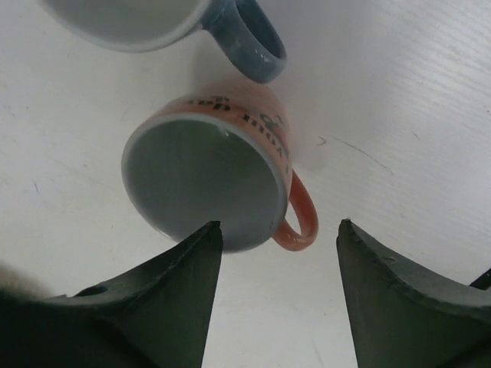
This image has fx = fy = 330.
> What depth would a depth sensor at the camera report for the cup located at (133, 26)?
10.5 centimetres
> What left-right shift would put the TCP in line with the cup located at (133, 26)?
4.6 centimetres left
